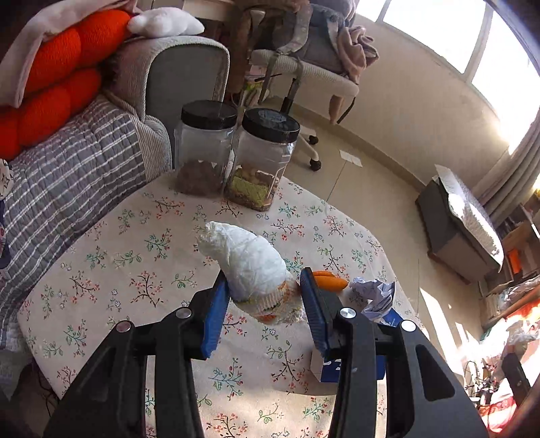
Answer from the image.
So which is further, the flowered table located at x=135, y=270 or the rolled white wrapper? the flowered table
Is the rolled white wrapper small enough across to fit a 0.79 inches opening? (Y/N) N
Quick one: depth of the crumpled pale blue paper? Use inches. 10.5 inches
